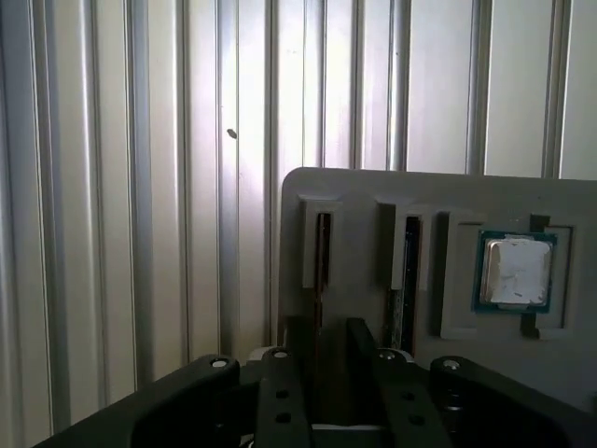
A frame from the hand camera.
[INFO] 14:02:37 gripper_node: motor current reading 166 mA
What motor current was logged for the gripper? 166 mA
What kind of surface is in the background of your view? A ribbed, silvery metal surface
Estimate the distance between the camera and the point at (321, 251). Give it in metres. 0.148 meters
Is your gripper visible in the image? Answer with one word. Yes
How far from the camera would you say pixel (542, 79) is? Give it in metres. 0.176 meters
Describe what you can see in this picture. A dark gripper is over a grey plate with slots and a holder containing a square computer chip, set against a ribbed metal surface.
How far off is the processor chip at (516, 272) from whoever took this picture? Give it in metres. 0.163 meters
